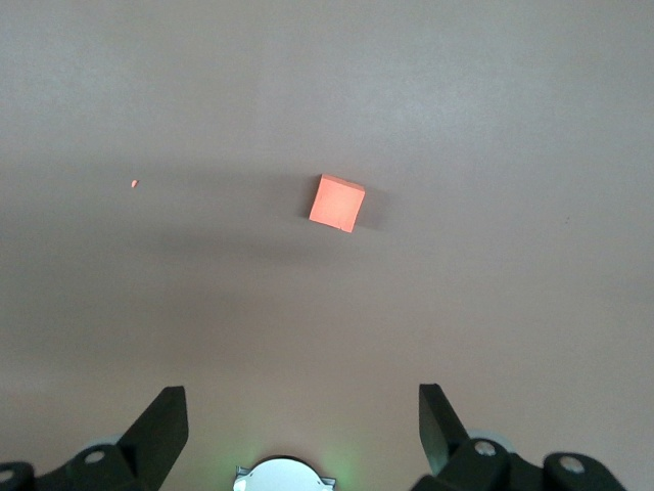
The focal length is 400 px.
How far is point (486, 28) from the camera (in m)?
0.524
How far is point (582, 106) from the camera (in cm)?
54.7
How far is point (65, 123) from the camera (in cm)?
58.5
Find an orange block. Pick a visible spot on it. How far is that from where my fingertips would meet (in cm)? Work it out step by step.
Where the fingertips would meet: at (303, 391), depth ≈ 16.4 cm
Orange block: at (339, 203), depth ≈ 54.0 cm
Ahead = object depth - fingertip depth = 54.0 - 16.4 = 37.6 cm
Right of the fingertips ≈ 2.5 cm
Down from the fingertips ≈ -12.0 cm
Distance = √(ahead² + right² + down²) = √(37.6² + 2.5² + (-12.0)²) = 39.5 cm
